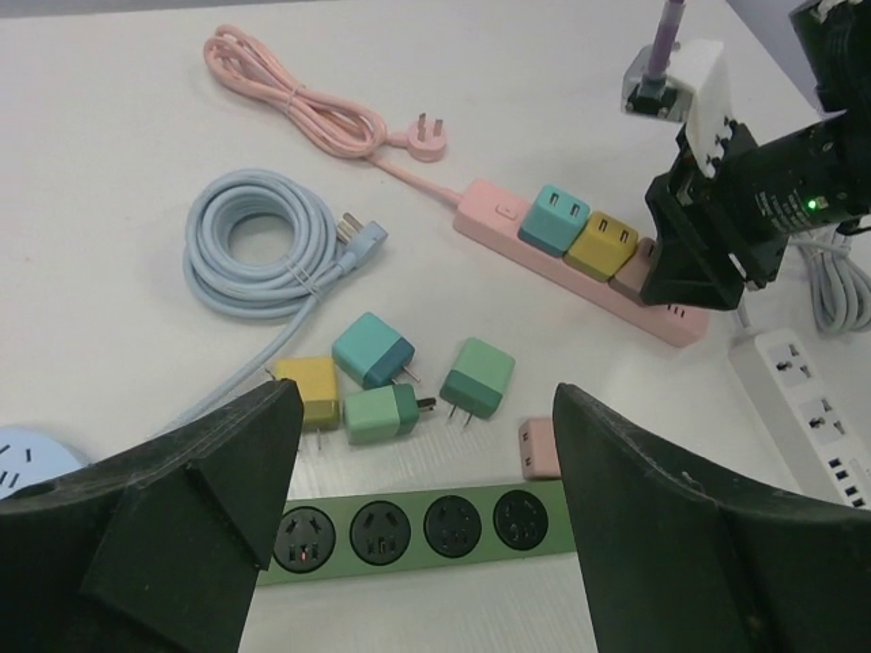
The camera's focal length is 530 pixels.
Relative to the jaws, the side-to-side position of the pink power strip located at (491, 214) is four centimetres to the right.
The white power strip located at (821, 448) lies ahead of the gripper tips, along the gripper axis, by eleven centimetres.
With the gripper as reference, the green power strip located at (403, 531) sits to the left.
Seen from the camera, the pink plug located at (425, 136) lies at a depth of forty-seven centimetres.
